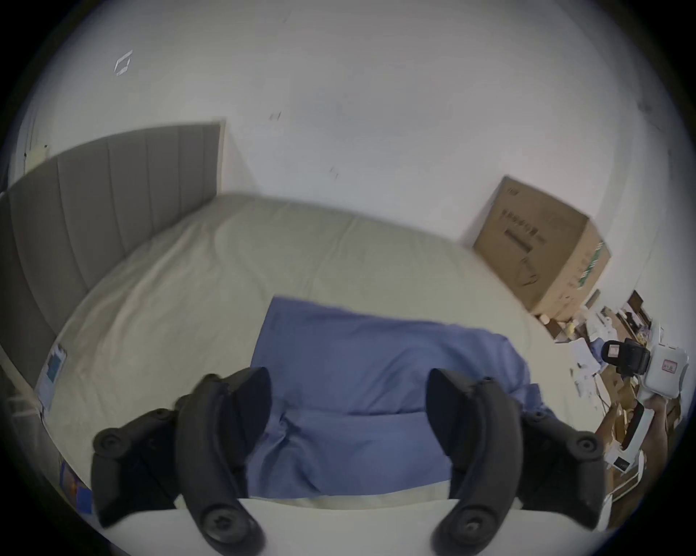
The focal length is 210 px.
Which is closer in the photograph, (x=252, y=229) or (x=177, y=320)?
(x=177, y=320)

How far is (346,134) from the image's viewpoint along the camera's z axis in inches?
31.31

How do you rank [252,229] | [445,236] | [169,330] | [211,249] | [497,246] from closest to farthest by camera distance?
[169,330] < [211,249] < [252,229] < [497,246] < [445,236]

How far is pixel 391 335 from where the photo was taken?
39.8 cm

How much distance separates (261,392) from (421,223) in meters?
1.14

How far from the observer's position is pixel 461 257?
91.2 cm

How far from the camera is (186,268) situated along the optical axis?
0.40 metres

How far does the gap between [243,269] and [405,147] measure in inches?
34.80

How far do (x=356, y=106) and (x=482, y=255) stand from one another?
1048 millimetres

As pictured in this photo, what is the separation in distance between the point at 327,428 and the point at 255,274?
0.36 metres

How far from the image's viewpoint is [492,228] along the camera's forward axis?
0.99m

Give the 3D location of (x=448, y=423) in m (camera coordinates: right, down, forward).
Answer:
(0.045, 0.065, 0.071)

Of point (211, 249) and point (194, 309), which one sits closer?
point (194, 309)

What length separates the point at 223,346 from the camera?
292 mm

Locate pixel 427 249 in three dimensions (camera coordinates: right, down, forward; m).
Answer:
(0.348, -0.127, 0.855)

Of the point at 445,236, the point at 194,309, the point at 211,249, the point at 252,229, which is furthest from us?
the point at 445,236

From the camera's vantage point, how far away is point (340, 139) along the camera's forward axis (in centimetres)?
80.9

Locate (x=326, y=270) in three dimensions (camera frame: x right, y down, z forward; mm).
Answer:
(-58, -22, 537)

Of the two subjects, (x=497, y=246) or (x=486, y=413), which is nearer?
(x=486, y=413)

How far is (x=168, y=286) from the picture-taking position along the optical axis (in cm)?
34.4

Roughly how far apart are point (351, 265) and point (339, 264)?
0.04 meters

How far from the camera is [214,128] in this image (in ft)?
2.05

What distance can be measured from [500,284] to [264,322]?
3.216 ft
